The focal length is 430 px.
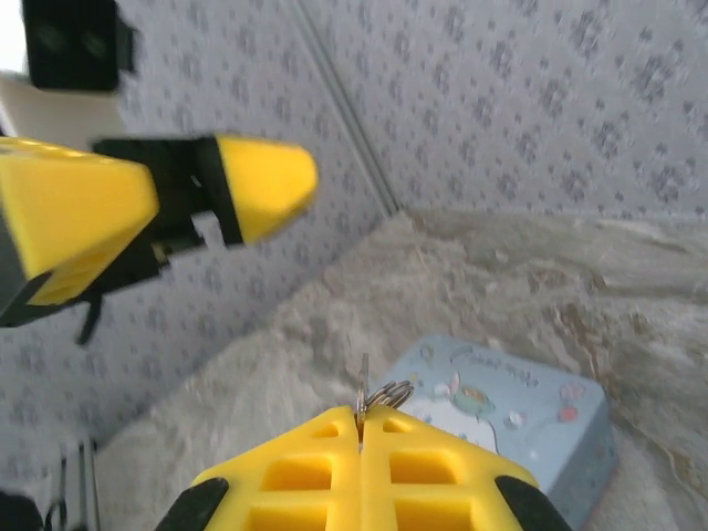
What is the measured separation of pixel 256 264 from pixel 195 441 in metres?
0.336

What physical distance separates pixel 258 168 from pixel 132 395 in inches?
26.71

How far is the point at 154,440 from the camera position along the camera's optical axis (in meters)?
0.615

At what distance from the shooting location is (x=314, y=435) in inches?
3.10

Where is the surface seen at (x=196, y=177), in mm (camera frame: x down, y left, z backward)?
(-38, 70, -189)

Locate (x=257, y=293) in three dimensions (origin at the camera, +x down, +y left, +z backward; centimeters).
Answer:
(5.4, 18.7, -81.9)

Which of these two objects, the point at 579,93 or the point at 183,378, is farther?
the point at 183,378

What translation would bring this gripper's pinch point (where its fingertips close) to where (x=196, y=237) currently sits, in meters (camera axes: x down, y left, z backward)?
(-0.048, 0.073, -0.102)

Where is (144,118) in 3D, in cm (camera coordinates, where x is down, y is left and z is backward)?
(-23.1, 33.5, -67.8)

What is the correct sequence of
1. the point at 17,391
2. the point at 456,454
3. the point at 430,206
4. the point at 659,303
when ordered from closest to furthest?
1. the point at 456,454
2. the point at 659,303
3. the point at 17,391
4. the point at 430,206

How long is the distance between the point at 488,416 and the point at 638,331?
0.645 feet

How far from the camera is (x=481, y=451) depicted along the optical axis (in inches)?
2.80

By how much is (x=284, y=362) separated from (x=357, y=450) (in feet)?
1.921

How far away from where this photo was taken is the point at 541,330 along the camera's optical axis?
1.509 feet

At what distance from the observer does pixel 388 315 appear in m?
0.613

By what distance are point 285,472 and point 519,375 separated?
294mm

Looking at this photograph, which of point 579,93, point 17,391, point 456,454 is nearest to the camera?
point 456,454

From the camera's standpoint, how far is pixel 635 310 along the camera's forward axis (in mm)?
423

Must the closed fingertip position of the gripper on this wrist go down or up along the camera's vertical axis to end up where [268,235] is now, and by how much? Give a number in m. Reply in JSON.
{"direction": "up", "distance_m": 0.048}

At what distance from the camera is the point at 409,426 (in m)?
0.081

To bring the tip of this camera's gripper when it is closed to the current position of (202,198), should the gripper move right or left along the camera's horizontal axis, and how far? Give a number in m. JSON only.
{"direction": "left", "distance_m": 0.068}

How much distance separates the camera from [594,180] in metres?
0.546

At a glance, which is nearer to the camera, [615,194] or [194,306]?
[615,194]

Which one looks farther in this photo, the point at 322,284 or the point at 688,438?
the point at 322,284

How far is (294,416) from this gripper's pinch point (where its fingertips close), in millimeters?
463

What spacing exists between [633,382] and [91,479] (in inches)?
27.48

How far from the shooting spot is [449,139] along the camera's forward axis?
2.312 feet
